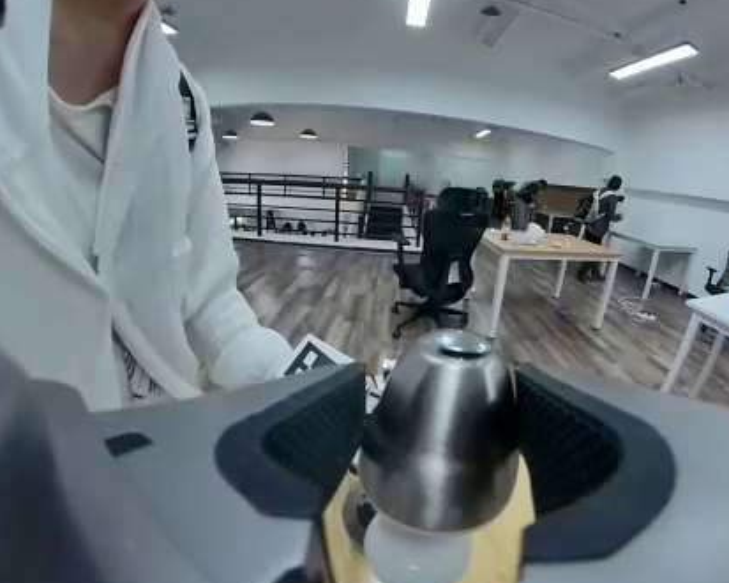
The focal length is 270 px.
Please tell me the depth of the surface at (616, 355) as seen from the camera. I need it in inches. about 60.2 inches
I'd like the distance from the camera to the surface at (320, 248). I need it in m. about 4.256 metres
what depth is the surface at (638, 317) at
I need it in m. about 1.944 metres
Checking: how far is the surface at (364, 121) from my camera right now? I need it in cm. about 452.9 centimetres
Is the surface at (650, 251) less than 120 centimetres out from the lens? nope
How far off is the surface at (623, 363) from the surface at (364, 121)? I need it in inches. about 212.7 inches
